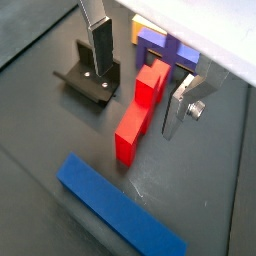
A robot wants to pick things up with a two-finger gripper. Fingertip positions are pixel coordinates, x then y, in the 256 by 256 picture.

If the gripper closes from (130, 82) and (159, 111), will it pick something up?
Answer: Yes

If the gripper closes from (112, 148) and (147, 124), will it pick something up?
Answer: No

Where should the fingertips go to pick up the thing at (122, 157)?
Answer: [[127, 87], [155, 116]]

